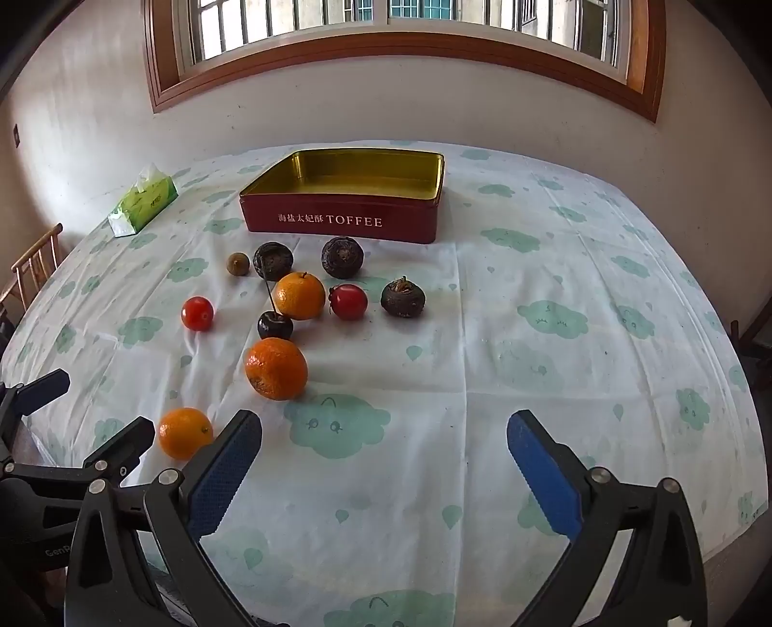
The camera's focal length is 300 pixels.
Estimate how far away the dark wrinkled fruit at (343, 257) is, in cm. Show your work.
True span ≈ 3.8 cm
Endpoints: (321, 257), (363, 257)
Span in pixels = 363 - 321 = 42 px
Depth = focal length × true span / span in pixels = 300 × 3.8 / 42 = 27.1 cm
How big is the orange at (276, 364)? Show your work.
True span ≈ 3.9 cm
Endpoints: (276, 337), (276, 400)
Span in pixels = 400 - 337 = 63 px
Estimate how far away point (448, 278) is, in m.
0.266
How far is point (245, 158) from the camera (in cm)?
56.1
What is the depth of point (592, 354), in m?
0.207
